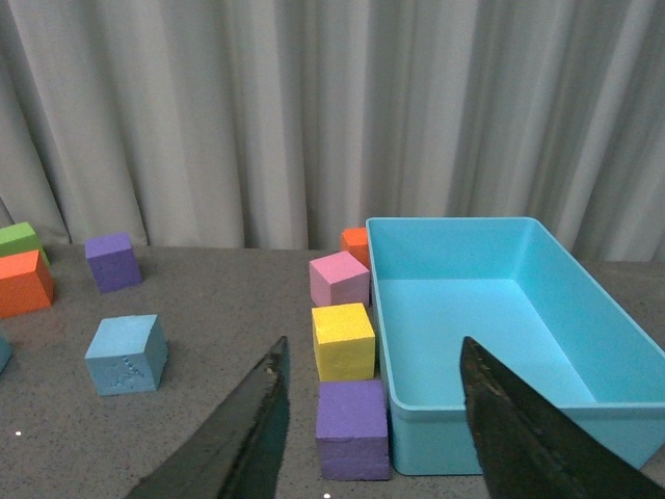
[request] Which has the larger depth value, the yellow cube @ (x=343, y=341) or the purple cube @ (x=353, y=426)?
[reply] yellow cube
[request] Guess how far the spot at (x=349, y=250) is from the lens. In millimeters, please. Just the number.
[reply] 602
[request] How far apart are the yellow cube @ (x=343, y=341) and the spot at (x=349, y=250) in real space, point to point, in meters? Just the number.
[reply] 0.204
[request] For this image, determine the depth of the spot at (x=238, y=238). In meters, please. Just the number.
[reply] 0.719
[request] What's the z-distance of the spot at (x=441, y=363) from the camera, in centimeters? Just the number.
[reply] 47.5
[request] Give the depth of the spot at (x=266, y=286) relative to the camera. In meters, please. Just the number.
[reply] 0.617
